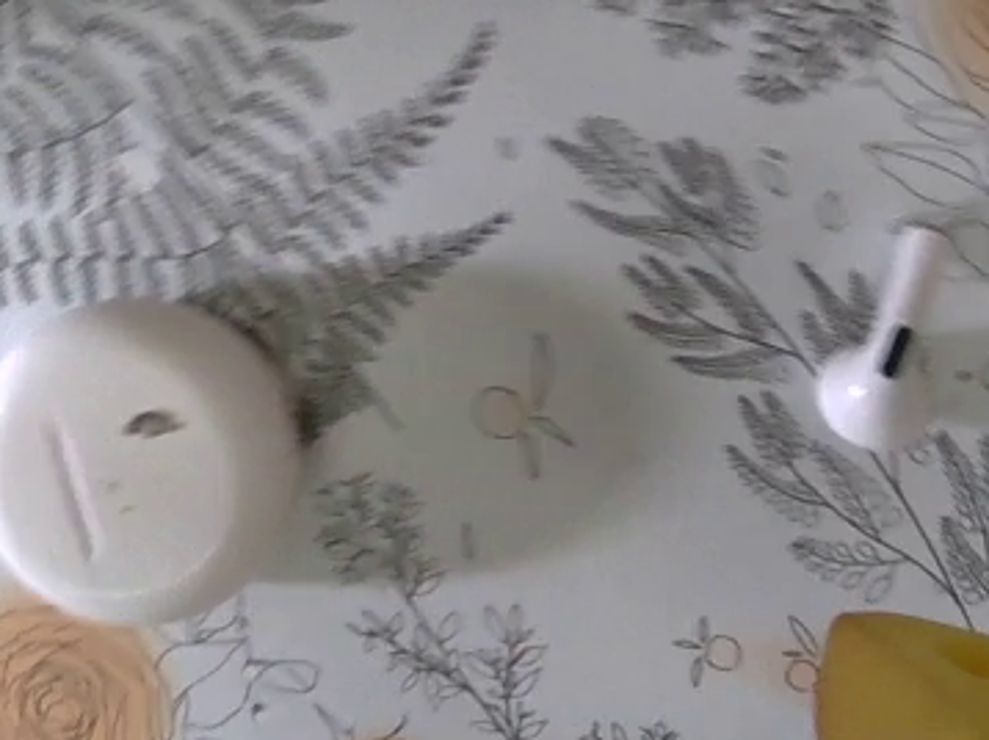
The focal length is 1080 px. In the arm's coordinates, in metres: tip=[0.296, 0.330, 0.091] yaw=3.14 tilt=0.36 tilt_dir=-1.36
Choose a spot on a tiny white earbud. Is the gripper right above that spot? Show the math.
Tiny white earbud: at (874, 387)
Going straight down, the gripper lands at: (426, 445)
Gap right in the image ≈ 0.063 m
Gap up in the image ≈ 0.012 m
Image right, in the arm's axes = (cos(yaw), sin(yaw)) = (cos(3.14), sin(3.14)) = (-1.000, 0.002)
Image up, in the arm's axes = (-sin(yaw), cos(yaw)) = (-0.002, -1.000)
Move = gap right × image right + gap up × image up = 0.063 × (-1.000, 0.002) + 0.012 × (-0.002, -1.000) = (-0.063, -0.012) m
Target = tip + move = (0.296, 0.330) + (-0.063, -0.012) = (0.233, 0.318) m
Distance to move = √((-0.063)² + (-0.012)²) = 0.064 m
Lined up (within 0.02 m)? 0.064 ≥ 0.02, so no
